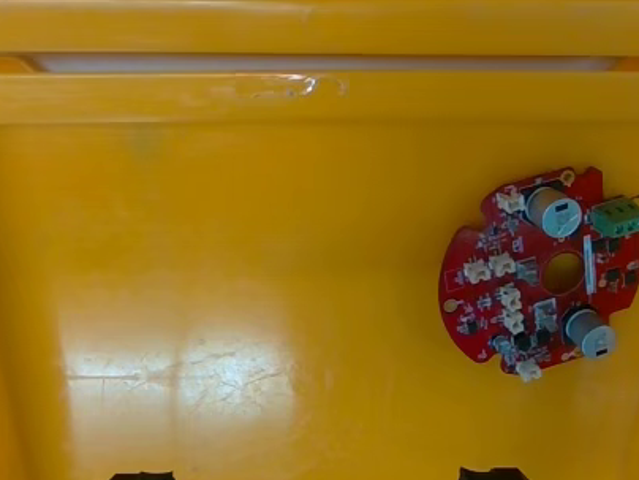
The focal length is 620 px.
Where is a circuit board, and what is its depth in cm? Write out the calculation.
Position in the image: (502, 287)
Opposite edges: (460, 348), (607, 202)
Apparent span = √((607 - 460)² + (348 - 202)²) = 207 px
Physical span ≈ 8.6 cm
Distance = focal length × physical span / apparent span = 620 × 8.6 / 207 = 25.8 cm
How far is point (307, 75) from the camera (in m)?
0.174
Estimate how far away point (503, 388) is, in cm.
29.1
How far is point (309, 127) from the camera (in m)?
0.245
